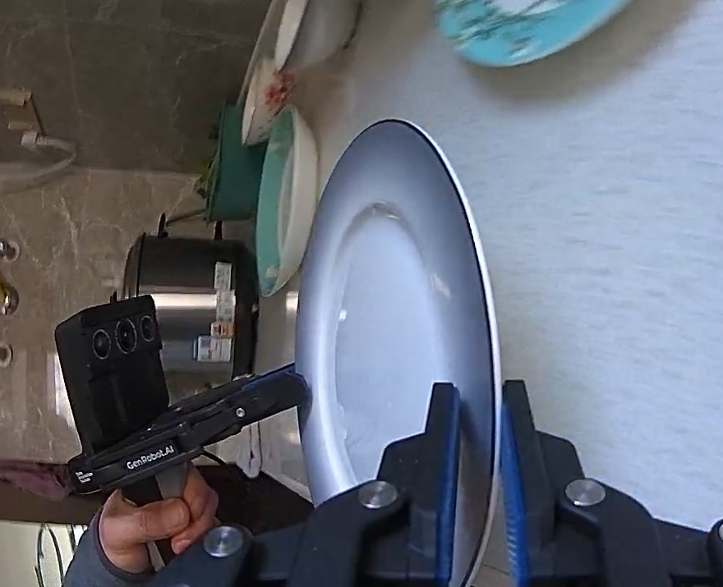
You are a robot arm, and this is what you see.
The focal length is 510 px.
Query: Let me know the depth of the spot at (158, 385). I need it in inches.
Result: 13.5
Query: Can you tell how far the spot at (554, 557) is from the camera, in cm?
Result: 7.0
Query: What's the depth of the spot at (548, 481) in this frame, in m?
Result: 0.087
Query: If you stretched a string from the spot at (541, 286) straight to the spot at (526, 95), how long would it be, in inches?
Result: 3.3
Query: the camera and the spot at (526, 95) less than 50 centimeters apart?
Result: yep
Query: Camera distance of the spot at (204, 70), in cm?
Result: 71.6
